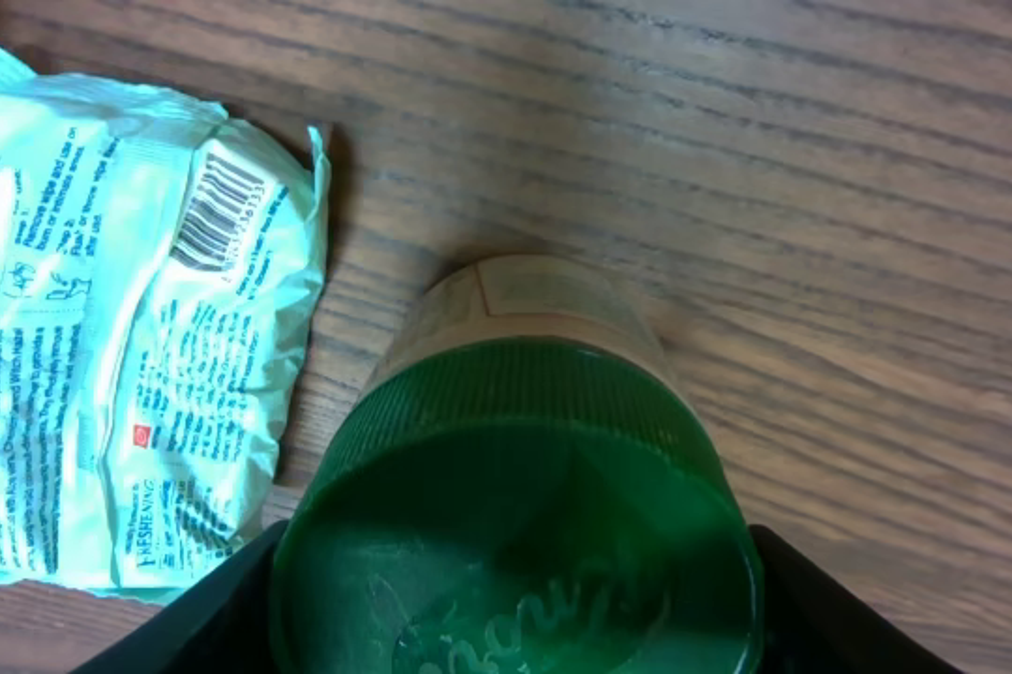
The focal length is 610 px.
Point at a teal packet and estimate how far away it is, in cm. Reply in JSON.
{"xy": [137, 214], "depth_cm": 11.7}
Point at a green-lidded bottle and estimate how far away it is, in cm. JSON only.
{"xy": [516, 542], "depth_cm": 7.0}
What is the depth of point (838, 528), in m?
0.17
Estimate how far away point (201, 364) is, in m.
0.14
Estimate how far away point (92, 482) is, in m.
0.13
